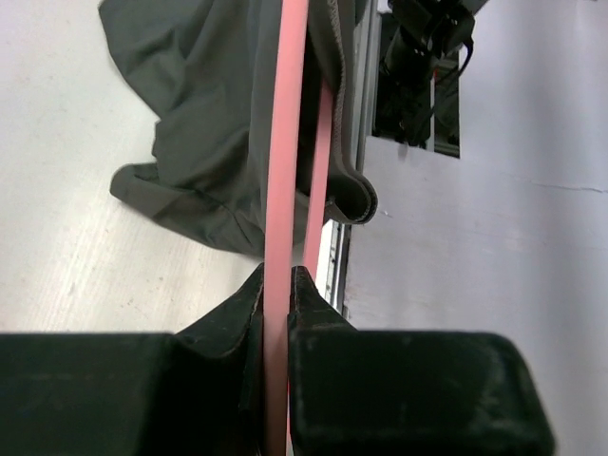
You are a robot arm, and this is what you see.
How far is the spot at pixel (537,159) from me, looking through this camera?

18.7 inches.

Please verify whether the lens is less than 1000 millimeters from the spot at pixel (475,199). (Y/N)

Y.

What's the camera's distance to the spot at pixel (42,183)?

14.5 inches.

